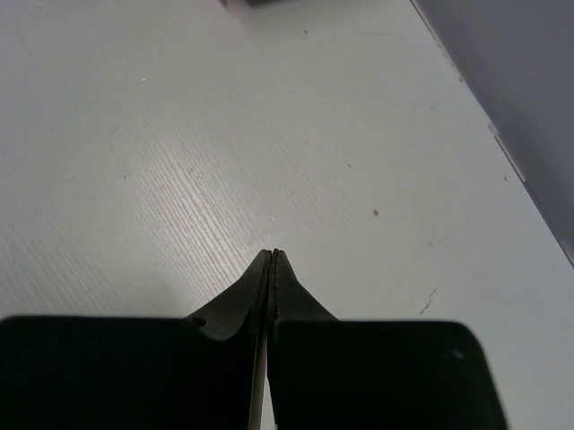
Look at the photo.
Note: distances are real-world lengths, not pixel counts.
Query: Distance, the spot at (108, 264) to the spot at (239, 98)? Roughly is fine.
Result: around 19 centimetres
Query: Say how much deeper the spot at (367, 186) sits than the spot at (82, 223). Roughly is fine.
Result: around 10 centimetres
Query: The spot at (239, 98): less than 54 centimetres from camera?
Result: yes
Query: Given the spot at (108, 264) and the spot at (378, 117), return the one closer to the camera.
Result: the spot at (108, 264)
Query: How far is the spot at (68, 70) from me, looking through this camera? Roughly is fine.
Result: around 28 centimetres
